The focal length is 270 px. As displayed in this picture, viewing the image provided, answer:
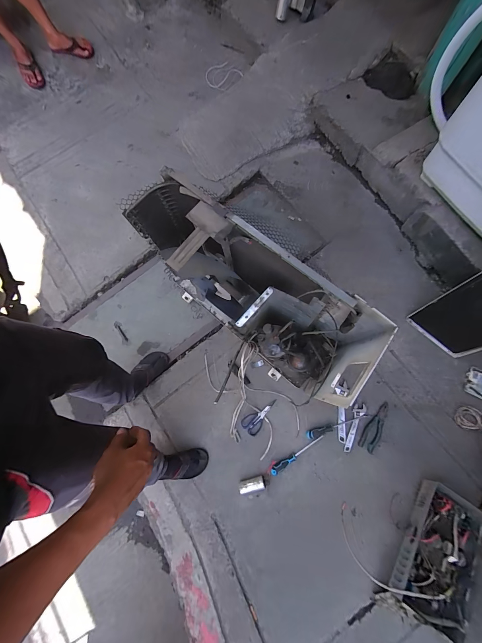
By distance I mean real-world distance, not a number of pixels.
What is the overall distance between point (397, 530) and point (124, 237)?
1.642m

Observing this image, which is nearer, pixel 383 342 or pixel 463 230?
pixel 383 342

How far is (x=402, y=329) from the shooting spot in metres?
1.170

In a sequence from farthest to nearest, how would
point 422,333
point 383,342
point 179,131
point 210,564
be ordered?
point 179,131, point 422,333, point 210,564, point 383,342

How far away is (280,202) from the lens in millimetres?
1328

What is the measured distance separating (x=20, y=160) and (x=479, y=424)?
2625 mm

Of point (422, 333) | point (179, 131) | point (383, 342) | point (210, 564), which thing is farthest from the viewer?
point (179, 131)

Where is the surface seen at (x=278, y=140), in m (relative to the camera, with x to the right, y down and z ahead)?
(0.189, -0.928, 1.315)

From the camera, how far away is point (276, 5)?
1342 millimetres

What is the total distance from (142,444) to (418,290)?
1270 mm

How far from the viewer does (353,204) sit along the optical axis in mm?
1270

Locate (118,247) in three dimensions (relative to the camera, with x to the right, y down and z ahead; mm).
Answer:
(-636, -390, 1351)

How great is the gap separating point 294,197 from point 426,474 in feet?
4.206

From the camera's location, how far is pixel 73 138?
4.988ft

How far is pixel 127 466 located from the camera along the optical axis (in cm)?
40.0

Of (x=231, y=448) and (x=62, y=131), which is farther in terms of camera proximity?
(x=62, y=131)

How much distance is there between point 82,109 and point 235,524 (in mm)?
2373

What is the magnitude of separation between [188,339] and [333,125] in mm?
1217

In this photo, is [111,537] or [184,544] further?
[111,537]

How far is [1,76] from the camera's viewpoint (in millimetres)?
1550

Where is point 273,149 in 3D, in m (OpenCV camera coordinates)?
(0.164, -0.890, 1.327)

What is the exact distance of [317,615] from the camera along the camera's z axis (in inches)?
36.77

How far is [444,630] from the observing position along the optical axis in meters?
0.791
